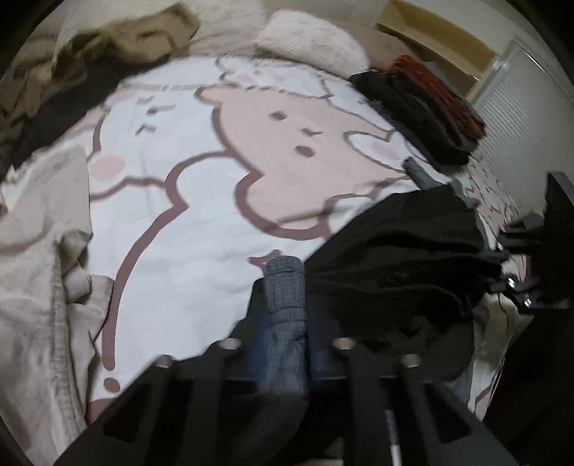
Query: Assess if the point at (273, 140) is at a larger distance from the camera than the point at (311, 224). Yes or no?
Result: Yes
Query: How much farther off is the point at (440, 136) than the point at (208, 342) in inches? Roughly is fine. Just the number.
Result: 8
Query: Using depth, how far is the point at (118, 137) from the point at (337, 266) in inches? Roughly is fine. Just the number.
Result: 11
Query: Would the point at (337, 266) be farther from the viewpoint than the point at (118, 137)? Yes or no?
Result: No
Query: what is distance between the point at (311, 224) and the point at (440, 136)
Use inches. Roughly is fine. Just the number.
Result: 15
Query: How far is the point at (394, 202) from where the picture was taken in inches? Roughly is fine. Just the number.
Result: 9
